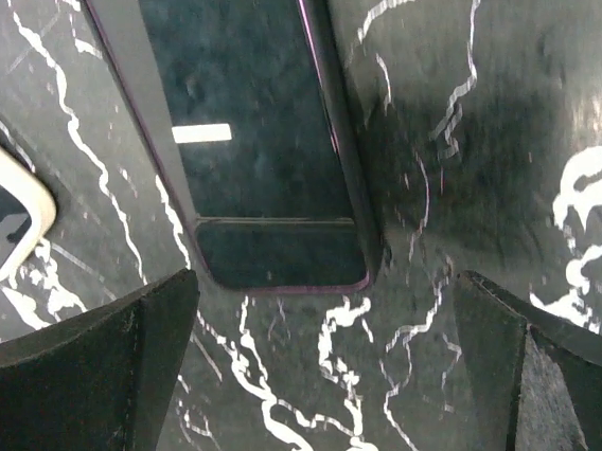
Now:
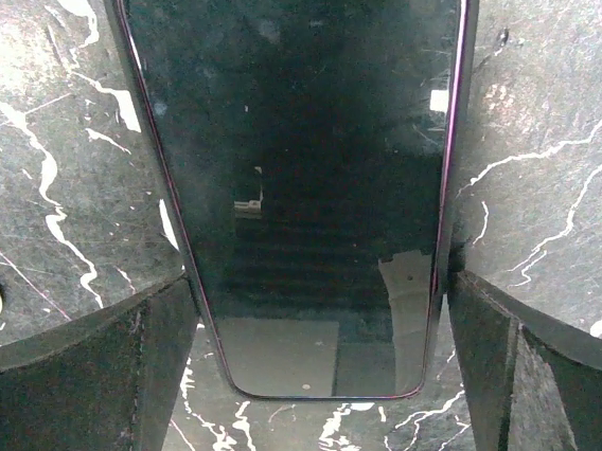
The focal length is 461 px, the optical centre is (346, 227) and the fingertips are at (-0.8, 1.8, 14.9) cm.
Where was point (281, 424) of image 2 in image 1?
[279, 341]
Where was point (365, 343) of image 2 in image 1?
[311, 228]
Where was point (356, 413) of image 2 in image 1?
[343, 329]
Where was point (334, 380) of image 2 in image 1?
[292, 268]
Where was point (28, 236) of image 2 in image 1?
[60, 145]
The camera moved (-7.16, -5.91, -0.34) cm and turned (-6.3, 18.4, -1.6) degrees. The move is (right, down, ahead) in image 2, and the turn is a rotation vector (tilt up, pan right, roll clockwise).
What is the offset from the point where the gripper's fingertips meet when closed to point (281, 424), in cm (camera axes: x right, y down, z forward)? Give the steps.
Same point in image 1: (279, 341)
Lens distortion: small
Without the rotation = (279, 341) rotated by (6.3, -18.4, 1.6) degrees = (115, 293)
Disparity in x = 115 - 281 = -166 px
Pixels from centre = 115 - 346 = -231 px
Depth = (focal length · move right - pixels from centre · move ahead) / disparity = (461 · (-7.16) - (-231) · (-0.34)) / (-166) = (-3300.76 - 78.54) / (-166) = -3379.3 / (-166) = 20.4 cm
Right of the camera = (x - centre x) · depth / focal length = (281 - 346) · 20.4 / 461 = -2.9 cm
Down from the camera = (y - centre y) · depth / focal length = (424 - 227) · 20.4 / 461 = 8.7 cm
Offset = (right, down, depth) - fingertips = (-2.9, 8.7, 20.4) - (-0.8, 1.8, 14.9) = (-2.1, 6.9, 5.5) cm
If I closed now, would that point be between the fingertips? no
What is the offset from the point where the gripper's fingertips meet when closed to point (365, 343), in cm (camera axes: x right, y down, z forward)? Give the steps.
Same point in image 1: (311, 228)
Lens distortion: small
Without the rotation = (311, 228) rotated by (6.3, -18.4, 1.6) degrees = (153, 171)
Disparity in x = 153 - 365 = -212 px
Pixels from centre = 153 - 346 = -193 px
Depth = (focal length · move right - pixels from centre · move ahead) / disparity = (461 · (-7.16) - (-193) · (-0.34)) / (-212) = (-3300.76 - 65.62) / (-212) = -3366.38 / (-212) = 15.9 cm
Right of the camera = (x - centre x) · depth / focal length = (365 - 346) · 15.9 / 461 = 0.7 cm
Down from the camera = (y - centre y) · depth / focal length = (343 - 227) · 15.9 / 461 = 4.0 cm
Offset = (right, down, depth) - fingertips = (0.7, 4.0, 15.9) - (-0.8, 1.8, 14.9) = (1.5, 2.2, 1.0) cm
If I closed now, would that point be between the fingertips? no
